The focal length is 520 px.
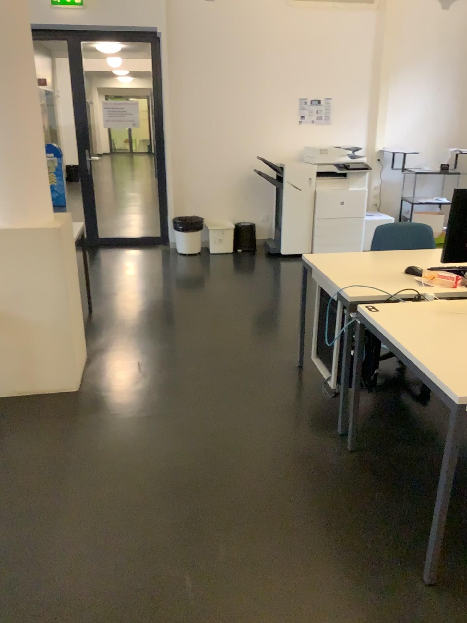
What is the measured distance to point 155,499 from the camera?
2.14 meters

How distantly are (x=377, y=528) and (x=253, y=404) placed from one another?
103cm

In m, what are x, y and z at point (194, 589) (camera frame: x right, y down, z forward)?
(-0.13, 0.95, 1.74)

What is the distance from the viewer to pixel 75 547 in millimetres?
1903

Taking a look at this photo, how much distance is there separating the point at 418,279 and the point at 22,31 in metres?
2.30

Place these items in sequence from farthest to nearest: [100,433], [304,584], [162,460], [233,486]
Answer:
[100,433], [162,460], [233,486], [304,584]

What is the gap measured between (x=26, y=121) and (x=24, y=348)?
1.20 m

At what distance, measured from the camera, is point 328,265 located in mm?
2814

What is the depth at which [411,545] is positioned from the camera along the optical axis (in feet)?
6.28

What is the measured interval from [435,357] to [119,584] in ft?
4.29

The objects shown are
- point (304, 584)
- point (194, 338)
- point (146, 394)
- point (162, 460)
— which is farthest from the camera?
point (194, 338)

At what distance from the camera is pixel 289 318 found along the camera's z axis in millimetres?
4145

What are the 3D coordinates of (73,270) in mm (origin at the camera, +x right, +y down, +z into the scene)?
(-864, -187, 2820)

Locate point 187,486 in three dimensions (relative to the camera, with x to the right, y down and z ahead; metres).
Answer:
(-0.19, 0.78, 2.22)

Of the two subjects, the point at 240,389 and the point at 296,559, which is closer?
the point at 296,559

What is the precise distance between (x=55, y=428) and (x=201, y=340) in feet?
4.27

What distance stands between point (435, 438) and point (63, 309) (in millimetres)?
2030

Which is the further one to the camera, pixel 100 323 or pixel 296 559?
pixel 100 323

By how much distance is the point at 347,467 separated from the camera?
234 cm

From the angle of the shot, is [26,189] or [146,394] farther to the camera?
[146,394]

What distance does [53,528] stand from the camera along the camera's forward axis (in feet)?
6.53

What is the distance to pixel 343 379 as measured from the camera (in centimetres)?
247

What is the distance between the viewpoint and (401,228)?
3236mm
